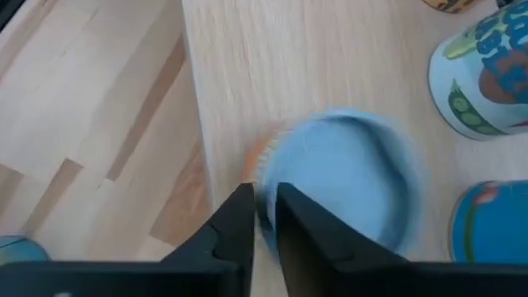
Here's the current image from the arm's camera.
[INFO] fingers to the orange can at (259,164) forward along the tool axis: 0.011 meters
